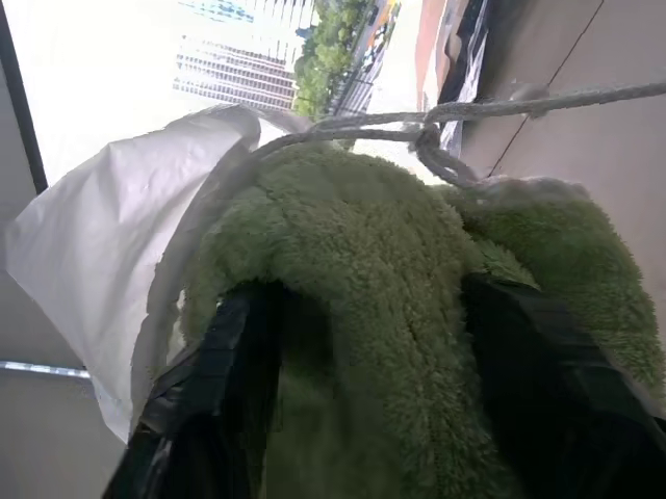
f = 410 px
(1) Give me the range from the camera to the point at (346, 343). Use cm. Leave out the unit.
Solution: 7.4
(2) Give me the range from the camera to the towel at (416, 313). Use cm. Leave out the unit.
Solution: 7.7
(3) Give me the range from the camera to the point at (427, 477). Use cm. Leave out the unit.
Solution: 6.9
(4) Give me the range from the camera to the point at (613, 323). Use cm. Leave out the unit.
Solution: 8.8
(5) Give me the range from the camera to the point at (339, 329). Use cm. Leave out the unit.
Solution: 7.4
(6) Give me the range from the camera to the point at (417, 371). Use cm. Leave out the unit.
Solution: 7.3
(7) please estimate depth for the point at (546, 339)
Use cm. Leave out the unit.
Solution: 6.4
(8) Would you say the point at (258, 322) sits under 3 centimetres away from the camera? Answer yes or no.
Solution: no
